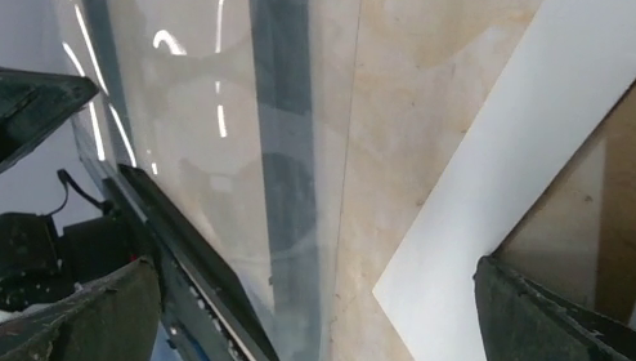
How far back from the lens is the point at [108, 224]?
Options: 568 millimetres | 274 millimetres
568 millimetres

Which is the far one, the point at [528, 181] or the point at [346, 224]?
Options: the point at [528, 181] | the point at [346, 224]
the point at [346, 224]

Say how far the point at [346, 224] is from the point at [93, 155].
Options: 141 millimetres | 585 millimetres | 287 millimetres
585 millimetres

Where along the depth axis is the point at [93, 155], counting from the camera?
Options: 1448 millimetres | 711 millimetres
711 millimetres

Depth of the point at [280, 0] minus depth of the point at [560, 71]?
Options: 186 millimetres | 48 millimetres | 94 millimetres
94 millimetres

